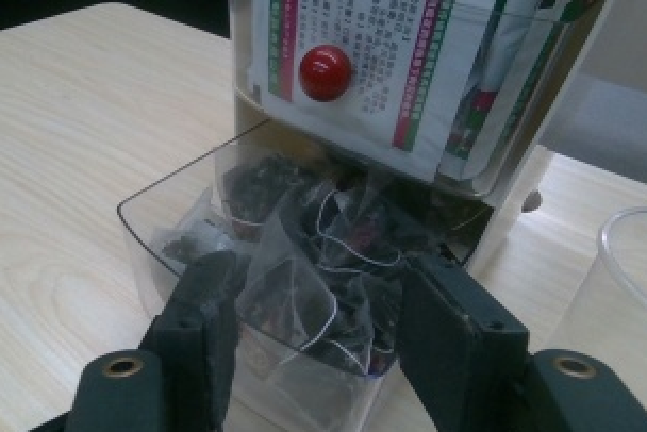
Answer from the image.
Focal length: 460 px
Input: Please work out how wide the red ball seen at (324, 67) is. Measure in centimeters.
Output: I'd say 1.7 centimeters.
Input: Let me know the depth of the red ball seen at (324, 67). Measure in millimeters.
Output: Its depth is about 145 millimeters.
